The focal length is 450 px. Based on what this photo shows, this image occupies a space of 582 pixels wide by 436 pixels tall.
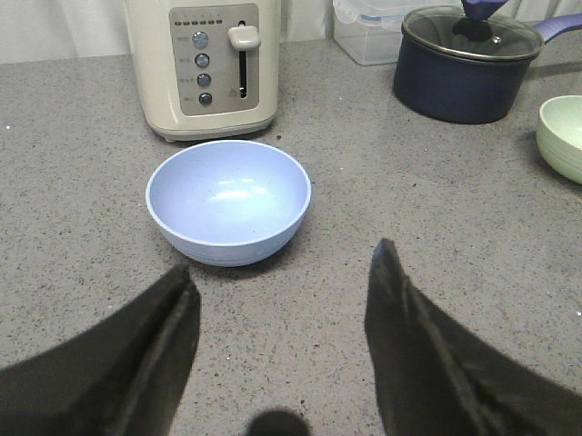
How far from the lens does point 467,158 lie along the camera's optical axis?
1.663ft

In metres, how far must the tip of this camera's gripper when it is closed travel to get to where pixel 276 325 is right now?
0.227

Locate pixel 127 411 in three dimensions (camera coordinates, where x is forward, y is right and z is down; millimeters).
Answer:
(66, -24, 31)

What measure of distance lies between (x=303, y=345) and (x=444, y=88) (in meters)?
0.365

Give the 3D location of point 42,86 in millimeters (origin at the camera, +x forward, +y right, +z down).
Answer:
(582, -320, -145)

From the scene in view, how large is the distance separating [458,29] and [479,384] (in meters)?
0.571

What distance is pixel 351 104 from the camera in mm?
587

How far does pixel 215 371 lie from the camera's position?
0.307m

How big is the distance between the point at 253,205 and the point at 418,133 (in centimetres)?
24.1

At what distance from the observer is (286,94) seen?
0.598m

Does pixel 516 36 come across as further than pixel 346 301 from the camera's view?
Yes

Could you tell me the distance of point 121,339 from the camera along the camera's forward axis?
74 mm

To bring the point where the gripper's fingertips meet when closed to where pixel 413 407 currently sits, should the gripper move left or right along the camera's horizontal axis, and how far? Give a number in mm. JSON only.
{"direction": "right", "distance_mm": 23}

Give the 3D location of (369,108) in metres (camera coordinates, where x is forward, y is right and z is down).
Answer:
(0.581, 0.101, -0.118)

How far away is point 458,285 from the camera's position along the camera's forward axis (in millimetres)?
370

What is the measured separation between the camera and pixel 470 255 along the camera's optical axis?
39.6 centimetres

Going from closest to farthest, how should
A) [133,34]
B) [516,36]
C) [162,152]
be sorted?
[133,34]
[162,152]
[516,36]

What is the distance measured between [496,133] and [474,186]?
121mm

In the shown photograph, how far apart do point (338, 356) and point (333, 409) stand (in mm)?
37

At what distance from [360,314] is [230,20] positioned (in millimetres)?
283

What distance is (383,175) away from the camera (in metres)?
0.477

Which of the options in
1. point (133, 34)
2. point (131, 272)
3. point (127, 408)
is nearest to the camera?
point (127, 408)

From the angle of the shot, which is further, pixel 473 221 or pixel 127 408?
pixel 473 221

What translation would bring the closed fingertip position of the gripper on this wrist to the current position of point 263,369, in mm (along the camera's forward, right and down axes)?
(193, -19, 83)

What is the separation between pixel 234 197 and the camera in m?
0.421

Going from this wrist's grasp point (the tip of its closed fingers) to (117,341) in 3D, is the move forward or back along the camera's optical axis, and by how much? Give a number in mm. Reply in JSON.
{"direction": "back", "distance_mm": 43}

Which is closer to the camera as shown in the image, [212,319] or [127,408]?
[127,408]
